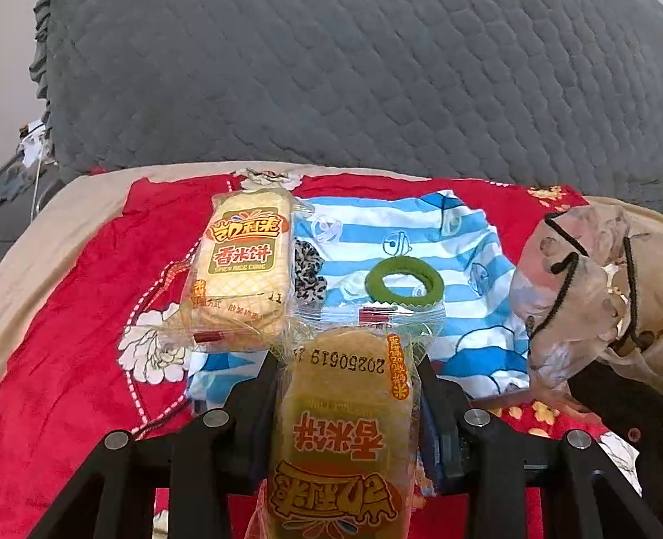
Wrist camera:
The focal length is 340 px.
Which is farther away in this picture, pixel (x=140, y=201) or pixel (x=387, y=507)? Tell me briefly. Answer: Comparing how far pixel (x=140, y=201) and pixel (x=387, y=507) are from the camera, the farther is pixel (x=140, y=201).
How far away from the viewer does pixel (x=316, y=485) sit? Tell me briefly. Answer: The distance from the camera to pixel (x=316, y=485) is 75 millimetres.
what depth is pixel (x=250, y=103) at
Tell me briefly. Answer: Pixel (x=250, y=103) has a depth from the camera of 540 millimetres.
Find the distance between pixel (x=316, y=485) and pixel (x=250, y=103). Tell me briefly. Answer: Measured point to point, pixel (x=316, y=485) and pixel (x=250, y=103) are 594 millimetres apart.
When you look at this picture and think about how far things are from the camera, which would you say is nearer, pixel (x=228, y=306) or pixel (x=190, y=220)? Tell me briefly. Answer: Looking at pixel (x=228, y=306) and pixel (x=190, y=220), the camera sits closer to pixel (x=228, y=306).
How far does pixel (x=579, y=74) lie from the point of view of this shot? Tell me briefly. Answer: Pixel (x=579, y=74) lies at roughly 484 millimetres from the camera.
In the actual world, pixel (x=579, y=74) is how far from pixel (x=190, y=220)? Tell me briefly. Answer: The straight-line distance between pixel (x=579, y=74) and pixel (x=190, y=220) is 771 millimetres.
